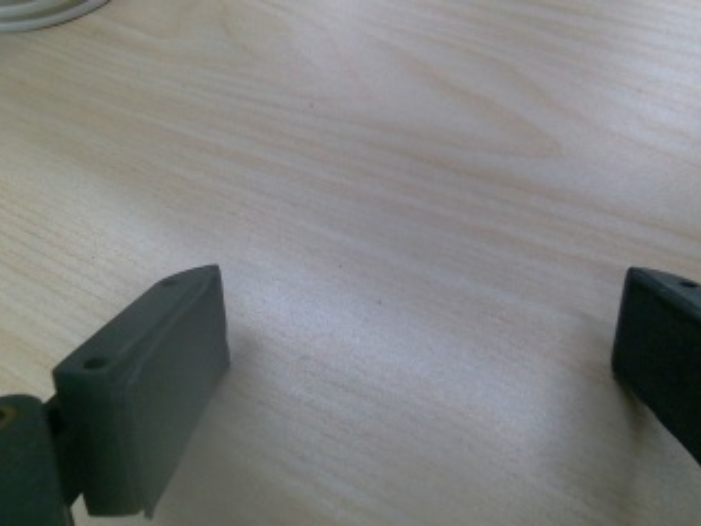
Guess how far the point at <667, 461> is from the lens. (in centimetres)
Around 8.9cm.
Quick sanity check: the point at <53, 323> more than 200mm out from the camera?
No
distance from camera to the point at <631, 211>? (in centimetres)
The depth is 11.6cm.
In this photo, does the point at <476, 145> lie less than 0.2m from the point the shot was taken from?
Yes
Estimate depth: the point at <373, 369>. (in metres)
About 0.101m from the camera.
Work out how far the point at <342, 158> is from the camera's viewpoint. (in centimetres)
The camera is 12.8cm from the point at <342, 158>.
